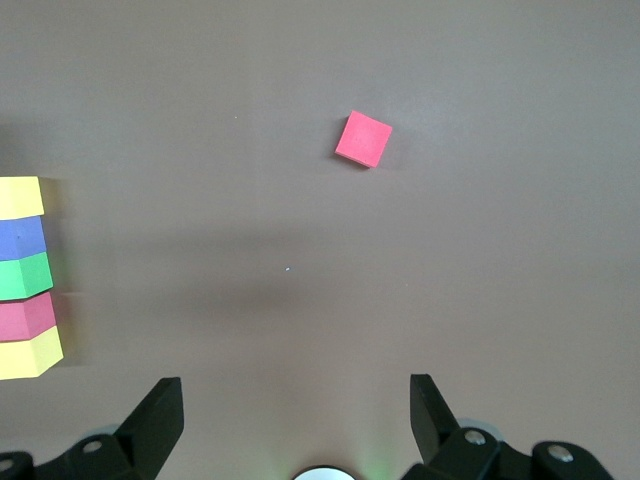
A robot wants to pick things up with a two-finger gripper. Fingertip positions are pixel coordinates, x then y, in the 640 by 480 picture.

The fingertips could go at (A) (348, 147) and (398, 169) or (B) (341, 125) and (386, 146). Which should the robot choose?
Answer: B

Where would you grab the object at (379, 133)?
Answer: [[336, 129], [387, 152]]

